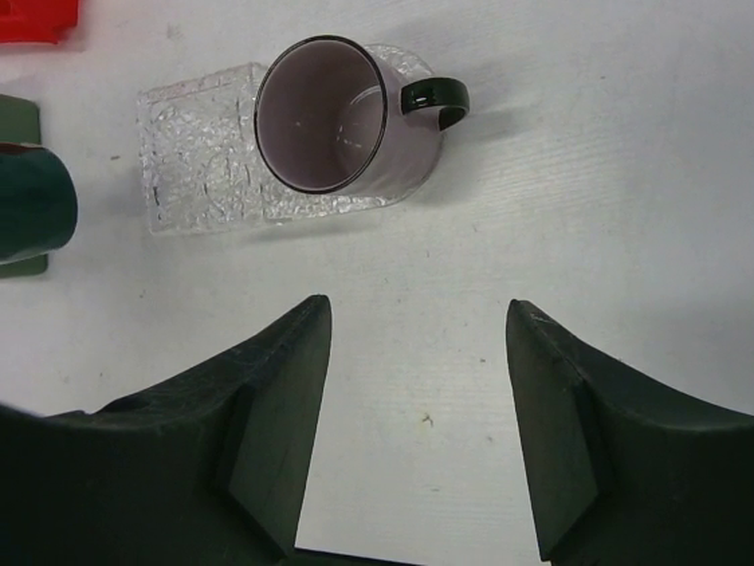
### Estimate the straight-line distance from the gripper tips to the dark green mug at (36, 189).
0.323 metres

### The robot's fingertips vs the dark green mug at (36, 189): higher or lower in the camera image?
lower

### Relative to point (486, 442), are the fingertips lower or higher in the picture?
higher

